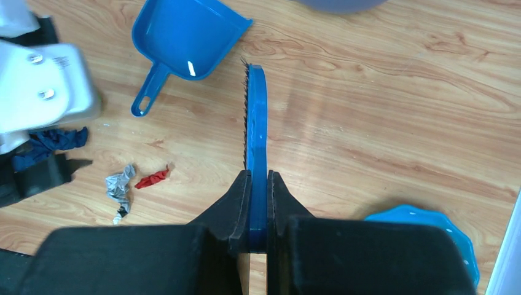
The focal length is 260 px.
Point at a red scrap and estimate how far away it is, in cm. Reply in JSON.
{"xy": [148, 180], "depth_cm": 36.0}
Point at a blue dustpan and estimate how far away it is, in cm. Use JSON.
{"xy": [187, 31], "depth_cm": 35.0}
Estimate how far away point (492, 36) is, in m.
0.347
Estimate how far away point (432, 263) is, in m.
0.031
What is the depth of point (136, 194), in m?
0.370
